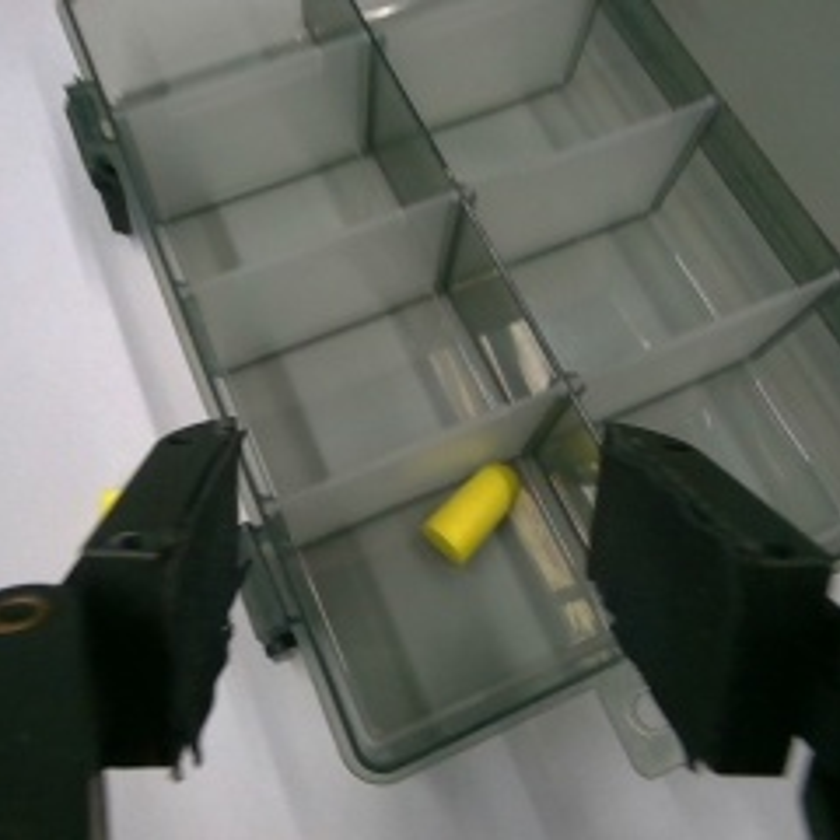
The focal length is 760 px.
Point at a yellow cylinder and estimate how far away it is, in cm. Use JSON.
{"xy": [463, 519], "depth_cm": 16.6}
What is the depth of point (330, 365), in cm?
19.3
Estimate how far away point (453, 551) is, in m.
0.17
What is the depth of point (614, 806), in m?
0.16
